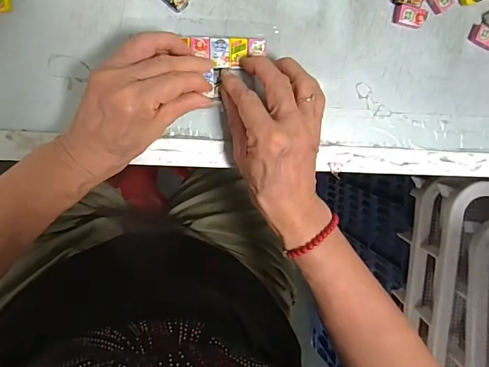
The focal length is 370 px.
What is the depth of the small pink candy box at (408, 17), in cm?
34.3
